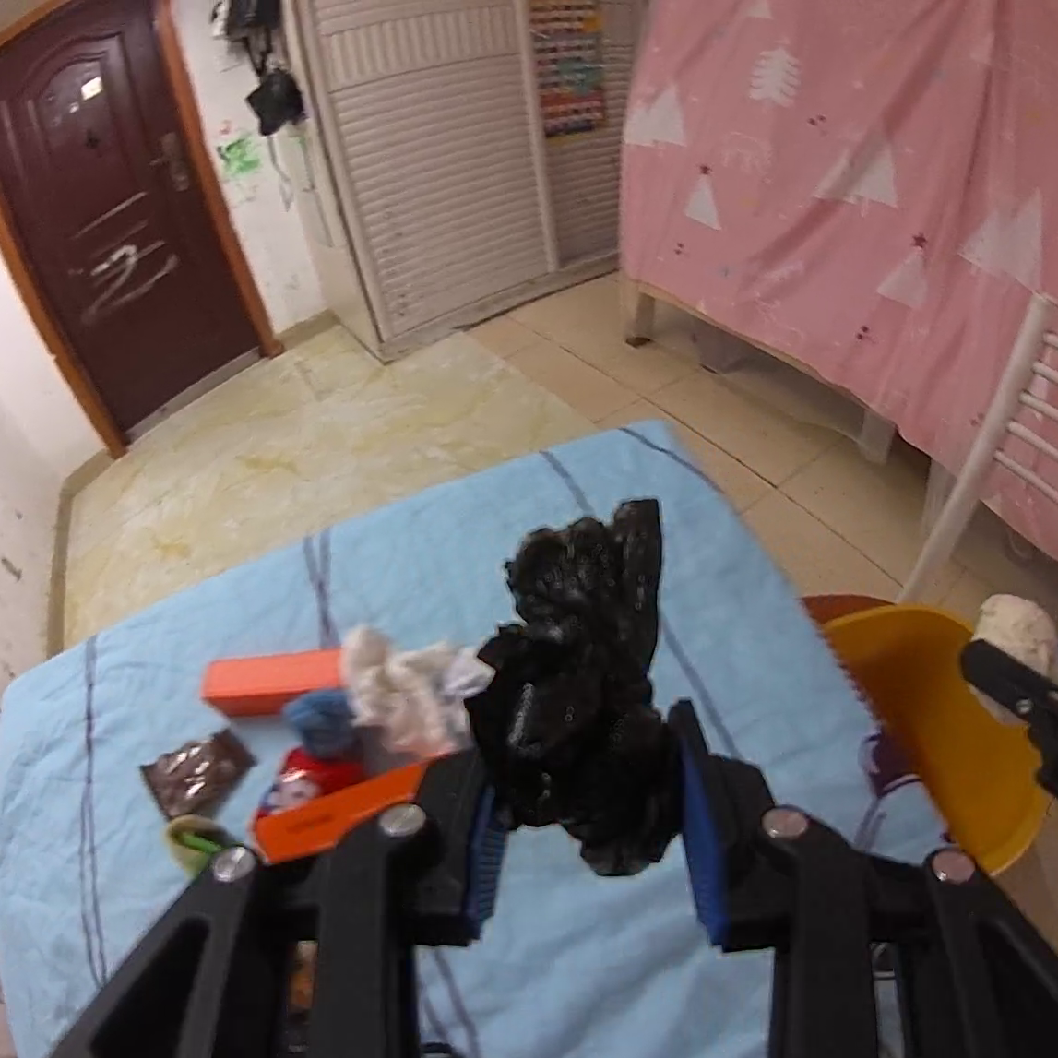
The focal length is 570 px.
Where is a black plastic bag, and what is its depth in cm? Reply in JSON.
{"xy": [570, 731], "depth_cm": 9.2}
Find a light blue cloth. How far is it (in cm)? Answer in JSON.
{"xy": [595, 1017], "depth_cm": 17.5}
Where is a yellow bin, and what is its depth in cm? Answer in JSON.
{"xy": [975, 764], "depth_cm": 40.6}
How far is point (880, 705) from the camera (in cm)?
49.7
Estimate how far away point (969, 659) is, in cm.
19.3
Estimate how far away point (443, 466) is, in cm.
151.1
